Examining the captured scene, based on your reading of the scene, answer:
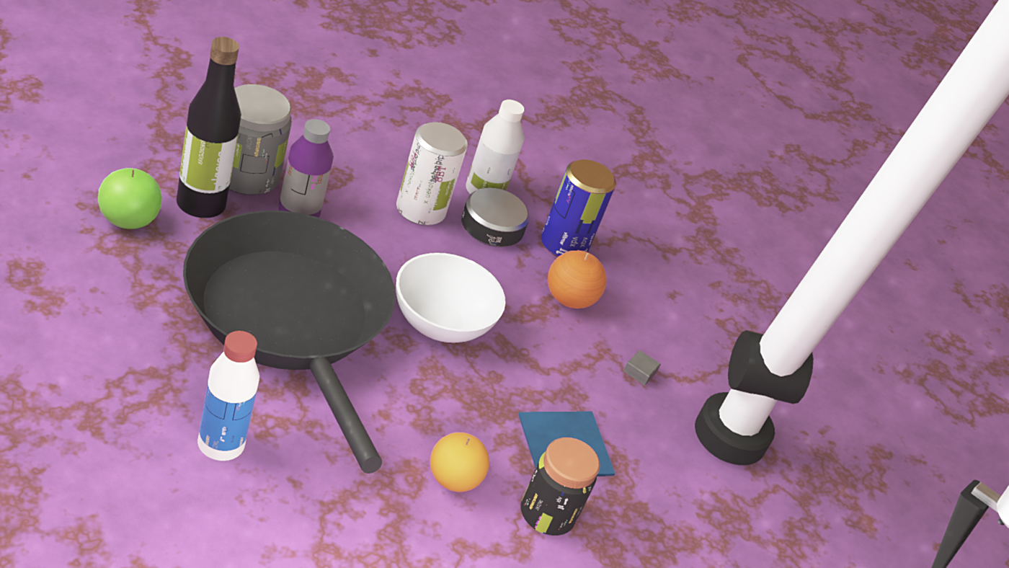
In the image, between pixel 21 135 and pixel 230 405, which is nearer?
pixel 230 405

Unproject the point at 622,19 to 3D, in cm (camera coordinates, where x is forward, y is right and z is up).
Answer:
(224.6, 19.9, 44.6)

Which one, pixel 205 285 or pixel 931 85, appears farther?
pixel 931 85

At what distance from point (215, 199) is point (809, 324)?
711 millimetres

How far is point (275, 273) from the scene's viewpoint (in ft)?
5.13

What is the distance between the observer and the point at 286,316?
1518 mm

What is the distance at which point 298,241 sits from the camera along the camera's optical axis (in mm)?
1596

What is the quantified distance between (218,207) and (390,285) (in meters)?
0.24

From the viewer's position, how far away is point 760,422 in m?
1.52

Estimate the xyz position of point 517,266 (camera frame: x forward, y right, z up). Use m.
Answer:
(1.699, 0.016, 0.023)

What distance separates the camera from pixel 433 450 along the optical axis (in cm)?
138.9

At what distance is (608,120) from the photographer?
2.01 metres

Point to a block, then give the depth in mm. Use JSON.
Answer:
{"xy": [641, 367], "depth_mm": 1595}

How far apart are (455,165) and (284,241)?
0.23m

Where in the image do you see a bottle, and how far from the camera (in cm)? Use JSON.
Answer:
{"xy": [211, 136], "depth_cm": 152.5}

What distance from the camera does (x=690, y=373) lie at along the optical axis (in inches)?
64.50

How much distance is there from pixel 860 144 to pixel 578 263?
744mm

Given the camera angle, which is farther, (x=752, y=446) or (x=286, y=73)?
(x=286, y=73)

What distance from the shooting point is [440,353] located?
5.074 feet
